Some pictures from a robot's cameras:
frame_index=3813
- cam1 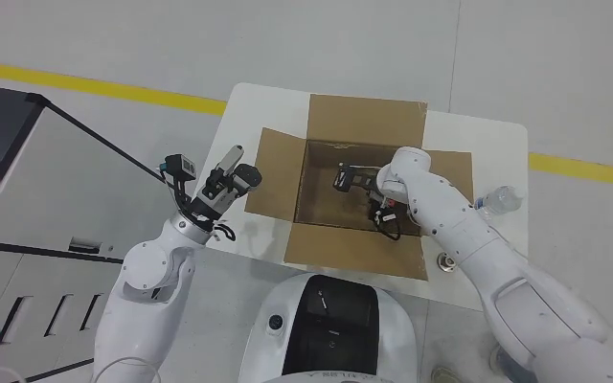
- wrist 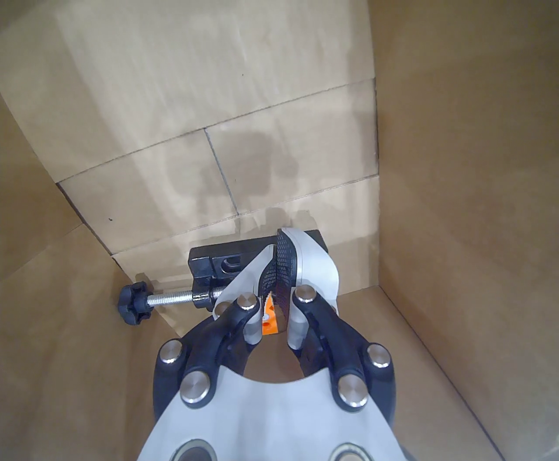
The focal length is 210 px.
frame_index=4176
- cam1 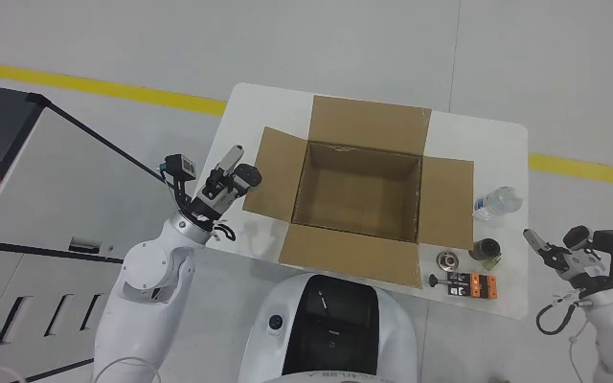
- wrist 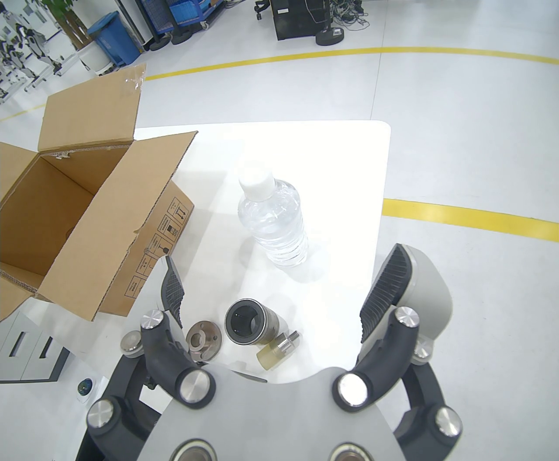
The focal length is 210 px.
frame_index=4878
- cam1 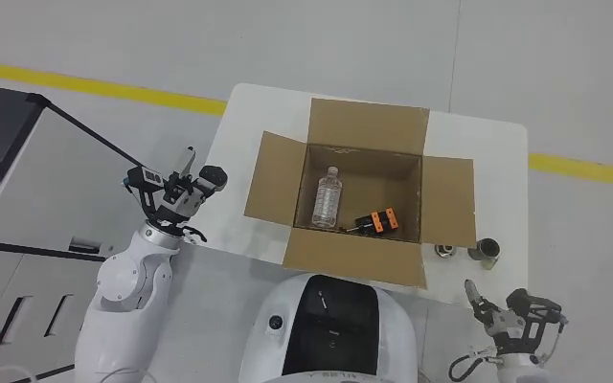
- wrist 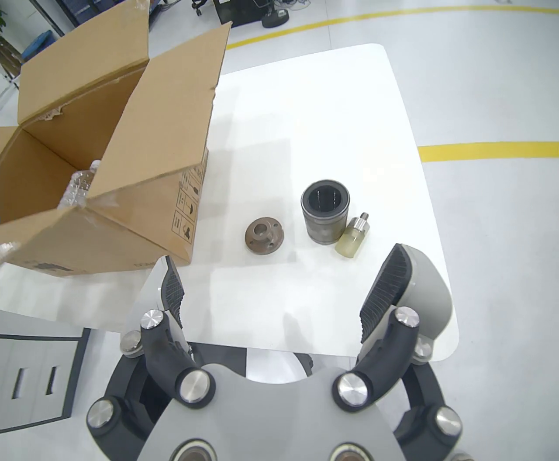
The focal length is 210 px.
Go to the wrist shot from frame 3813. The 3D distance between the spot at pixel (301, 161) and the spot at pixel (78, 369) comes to 0.201 m.
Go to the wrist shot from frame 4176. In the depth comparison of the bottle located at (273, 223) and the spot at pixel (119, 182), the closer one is the bottle located at (273, 223).
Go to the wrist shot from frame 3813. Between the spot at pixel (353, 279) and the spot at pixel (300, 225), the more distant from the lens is the spot at pixel (353, 279).
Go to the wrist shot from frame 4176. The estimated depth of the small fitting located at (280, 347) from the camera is 0.257 m.
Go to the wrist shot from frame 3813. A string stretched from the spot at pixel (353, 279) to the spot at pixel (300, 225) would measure 0.093 m.
